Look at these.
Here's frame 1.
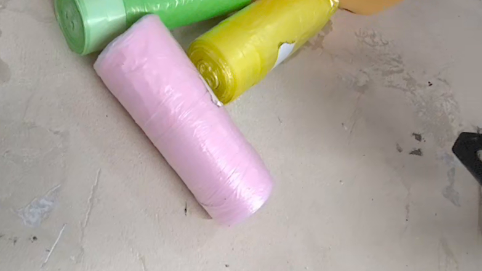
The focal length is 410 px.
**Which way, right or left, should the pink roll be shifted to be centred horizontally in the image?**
right

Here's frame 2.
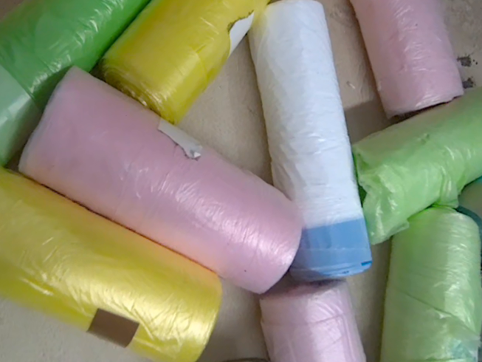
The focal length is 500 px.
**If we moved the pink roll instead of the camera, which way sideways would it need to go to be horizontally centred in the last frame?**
right

